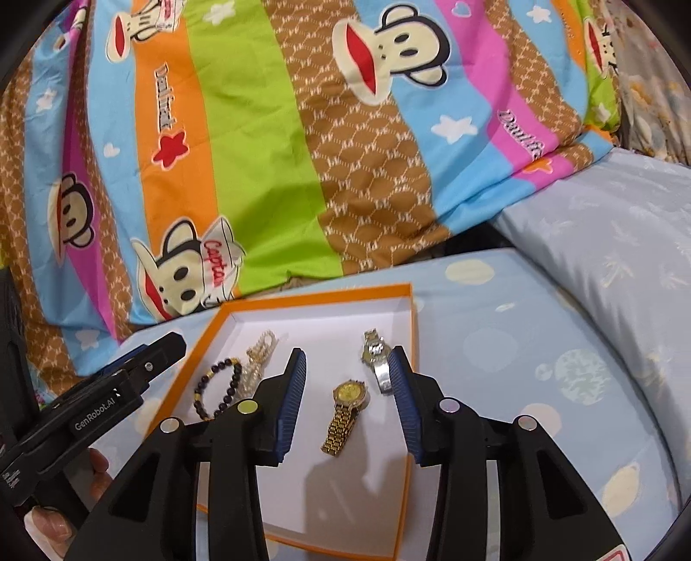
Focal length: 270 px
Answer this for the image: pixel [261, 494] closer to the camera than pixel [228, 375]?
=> yes
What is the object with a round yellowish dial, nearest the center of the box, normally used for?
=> It is normally worn on the wrist to tell the time.
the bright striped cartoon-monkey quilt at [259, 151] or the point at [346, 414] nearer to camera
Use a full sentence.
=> Depth-wise, of the bright striped cartoon-monkey quilt at [259, 151] and the point at [346, 414], the nearer is the point at [346, 414].
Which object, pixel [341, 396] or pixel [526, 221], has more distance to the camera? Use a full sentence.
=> Ranking pixel [341, 396] and pixel [526, 221] by depth, the farther comes out as pixel [526, 221].
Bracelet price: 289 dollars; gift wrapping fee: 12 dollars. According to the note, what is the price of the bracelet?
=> 289 dollars
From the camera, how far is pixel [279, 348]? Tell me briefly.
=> The camera depth at pixel [279, 348] is 0.247 meters.
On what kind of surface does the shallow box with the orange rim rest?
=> A light blue patterned fabric surface
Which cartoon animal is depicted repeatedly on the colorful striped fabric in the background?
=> A monkey
